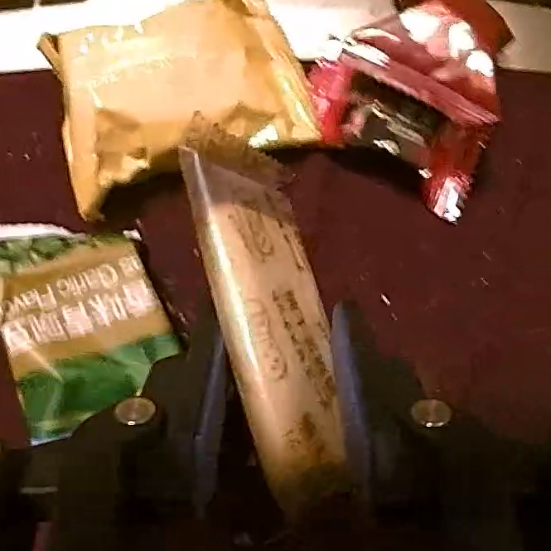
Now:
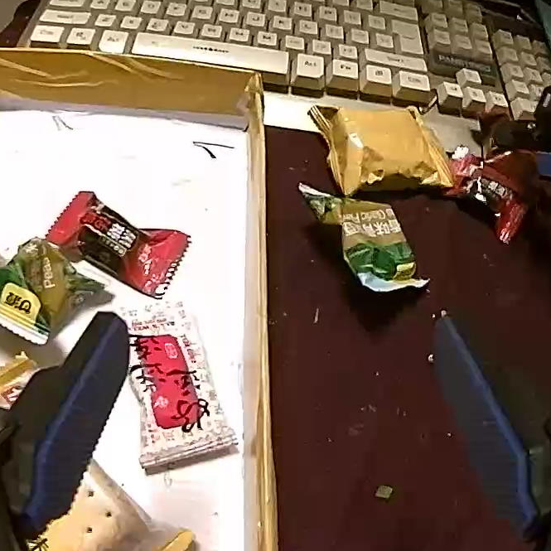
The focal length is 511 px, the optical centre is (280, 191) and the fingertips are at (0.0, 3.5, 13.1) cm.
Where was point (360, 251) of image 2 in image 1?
[41, 387]
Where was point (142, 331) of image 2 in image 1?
out of view
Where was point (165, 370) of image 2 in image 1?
out of view
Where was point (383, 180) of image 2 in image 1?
[152, 165]
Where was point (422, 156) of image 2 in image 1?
[239, 91]
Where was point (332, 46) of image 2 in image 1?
out of view
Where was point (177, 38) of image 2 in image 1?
out of view
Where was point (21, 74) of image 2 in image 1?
out of view
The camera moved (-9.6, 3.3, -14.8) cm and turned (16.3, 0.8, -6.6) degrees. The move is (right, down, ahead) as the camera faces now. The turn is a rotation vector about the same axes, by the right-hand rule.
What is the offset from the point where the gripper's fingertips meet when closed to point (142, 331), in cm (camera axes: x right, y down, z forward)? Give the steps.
Match in image 1: out of view, so can't triangulate
Depth ≈ 19.8 cm
Right of the camera ≈ -5.6 cm
Down from the camera ≈ 5.7 cm
Offset = (right, down, depth) − fingertips = (-5.6, 5.7, 19.8) − (0.0, 3.5, 13.1) = (-5.6, 2.2, 6.7) cm
Is that point where the fingertips would close? no
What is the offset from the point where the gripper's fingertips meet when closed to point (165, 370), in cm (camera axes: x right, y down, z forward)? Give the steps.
Match in image 1: out of view, so can't triangulate
Depth ≈ 18.7 cm
Right of the camera ≈ -4.5 cm
Down from the camera ≈ 7.0 cm
Offset = (right, down, depth) − fingertips = (-4.5, 7.0, 18.7) − (0.0, 3.5, 13.1) = (-4.5, 3.5, 5.6) cm
Is that point where the fingertips would close? no
